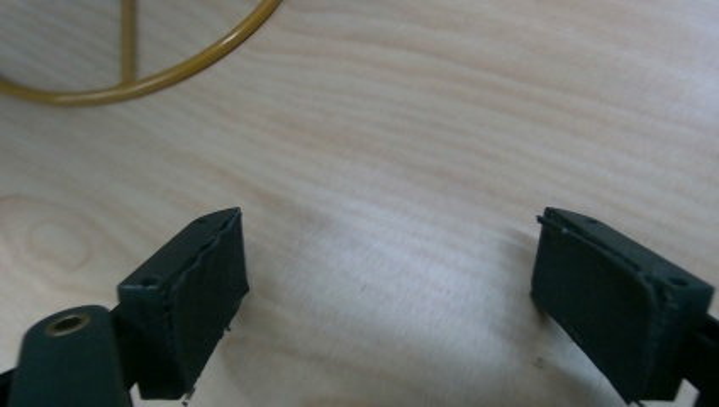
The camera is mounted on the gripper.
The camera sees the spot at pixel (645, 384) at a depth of 6.2 centimeters.
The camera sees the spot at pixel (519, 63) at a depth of 12.9 centimeters.
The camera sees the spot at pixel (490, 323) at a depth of 9.8 centimeters.
